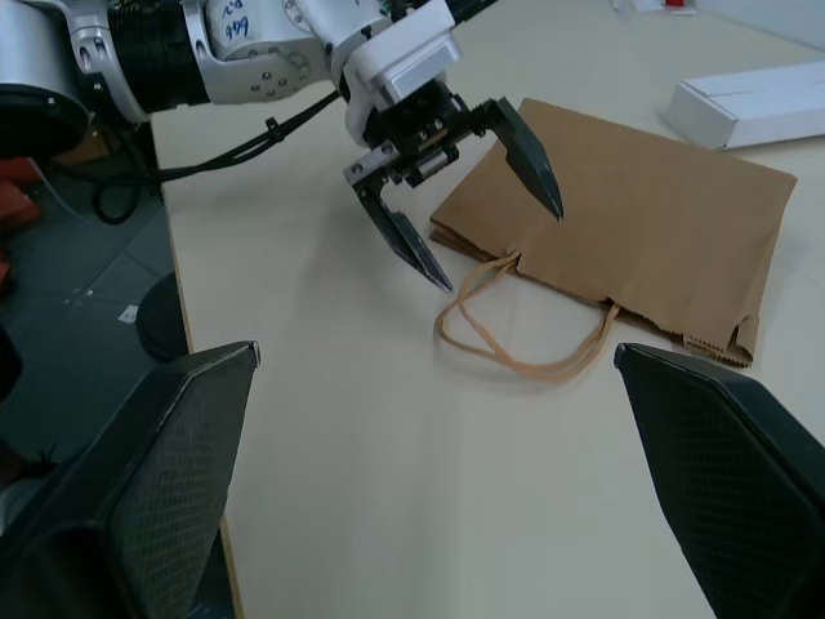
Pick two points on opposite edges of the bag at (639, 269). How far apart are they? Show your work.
Actual size ≈ 20.7 cm
Edge pixels: (435, 211), (759, 303)
Size in the image = sqrt((759 - 435)^2 + (303 - 211)^2) = 337 px
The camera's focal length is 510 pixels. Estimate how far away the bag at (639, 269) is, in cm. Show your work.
Distance from the camera = focal length * actual size / size in the image = 510 * 20.7 / 337 = 31.3 cm
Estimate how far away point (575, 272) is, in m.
0.321
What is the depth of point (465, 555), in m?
0.214
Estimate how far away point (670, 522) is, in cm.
8.2
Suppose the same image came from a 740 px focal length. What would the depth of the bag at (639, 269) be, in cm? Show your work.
Distance from the camera = focal length * actual size / size in the image = 740 * 20.7 / 337 = 45.5 cm
